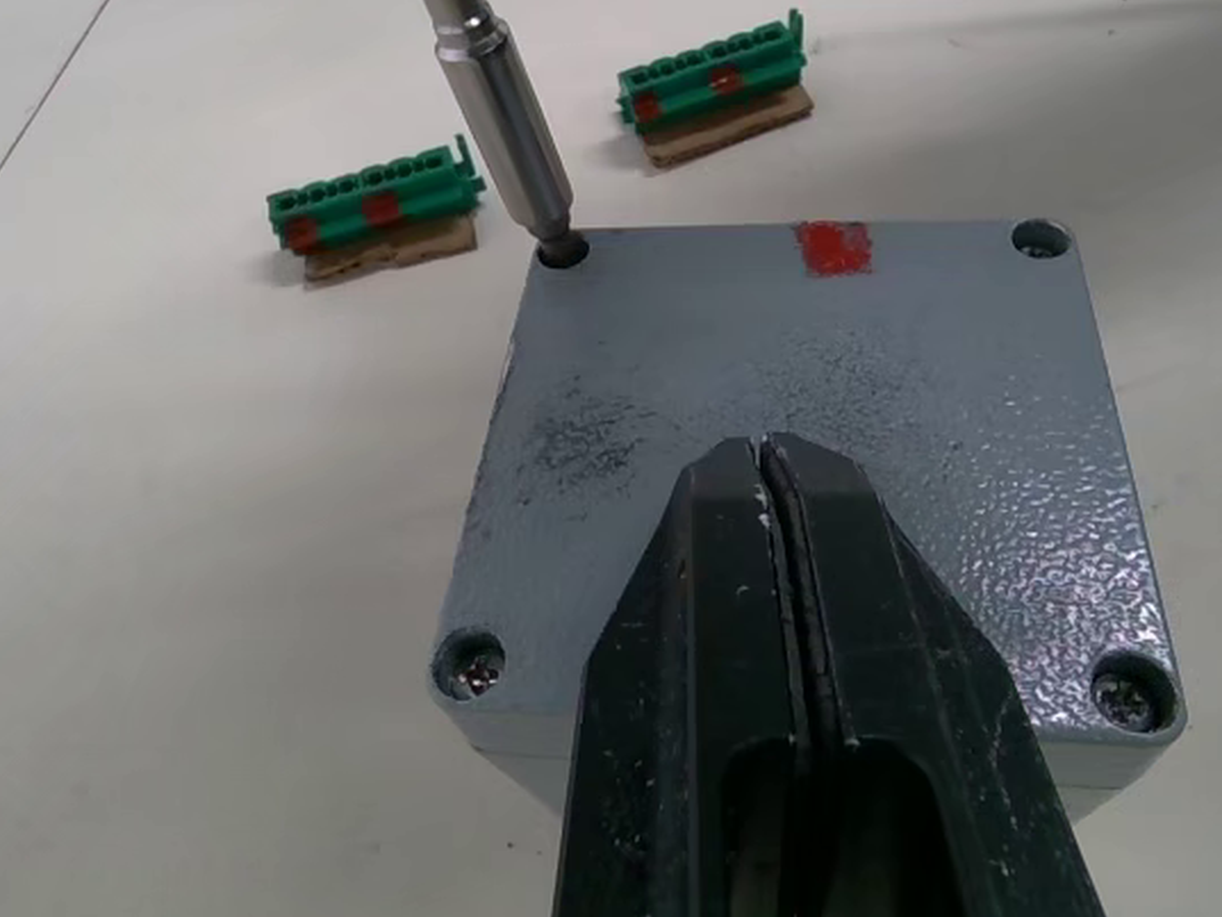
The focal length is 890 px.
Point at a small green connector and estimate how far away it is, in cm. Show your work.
Position in the image: (324, 215)
Opposite edges: (276, 232), (473, 170)
Size in the image = √((473 − 276)² + (232 − 170)²) = 207 px
Actual size ≈ 4.7 cm
Distance from the camera = focal length × actual size ÷ size in the image = 890 × 4.7 ÷ 207 = 20.2 cm
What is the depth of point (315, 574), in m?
0.159
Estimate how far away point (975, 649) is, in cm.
6.6
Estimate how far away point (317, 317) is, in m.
0.200
